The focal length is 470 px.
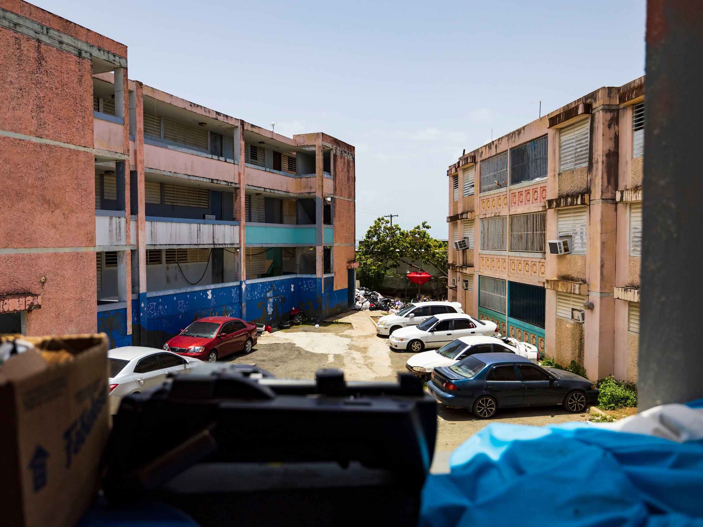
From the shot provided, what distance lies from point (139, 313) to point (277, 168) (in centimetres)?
1333

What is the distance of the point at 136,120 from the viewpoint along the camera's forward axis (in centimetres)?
1516

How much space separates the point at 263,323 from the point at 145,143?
9.78m

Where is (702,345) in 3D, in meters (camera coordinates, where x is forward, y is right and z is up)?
(2.68, 1.96, -0.46)

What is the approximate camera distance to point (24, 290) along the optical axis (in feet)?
35.4

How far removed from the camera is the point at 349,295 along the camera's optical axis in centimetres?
2834

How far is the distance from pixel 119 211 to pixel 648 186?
556 inches

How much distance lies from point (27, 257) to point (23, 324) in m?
1.64

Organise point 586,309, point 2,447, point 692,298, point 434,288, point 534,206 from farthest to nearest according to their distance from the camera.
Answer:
point 434,288
point 534,206
point 586,309
point 692,298
point 2,447

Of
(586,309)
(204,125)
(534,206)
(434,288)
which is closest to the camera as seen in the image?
(586,309)

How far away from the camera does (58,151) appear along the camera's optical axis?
11558mm

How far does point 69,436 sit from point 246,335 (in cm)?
1524

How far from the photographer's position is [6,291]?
10379 millimetres

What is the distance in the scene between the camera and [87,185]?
1238cm

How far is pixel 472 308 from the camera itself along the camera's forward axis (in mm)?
22501

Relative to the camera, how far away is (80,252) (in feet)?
40.1

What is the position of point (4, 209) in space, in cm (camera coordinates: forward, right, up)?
(1029, -784, 123)

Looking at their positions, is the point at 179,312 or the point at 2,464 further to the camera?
the point at 179,312

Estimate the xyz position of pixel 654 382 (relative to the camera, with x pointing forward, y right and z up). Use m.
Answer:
(2.86, 1.81, -0.72)

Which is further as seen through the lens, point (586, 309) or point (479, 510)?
point (586, 309)

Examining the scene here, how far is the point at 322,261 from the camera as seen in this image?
24.6 metres

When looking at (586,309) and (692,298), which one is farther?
(586,309)

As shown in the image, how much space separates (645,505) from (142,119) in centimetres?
1676
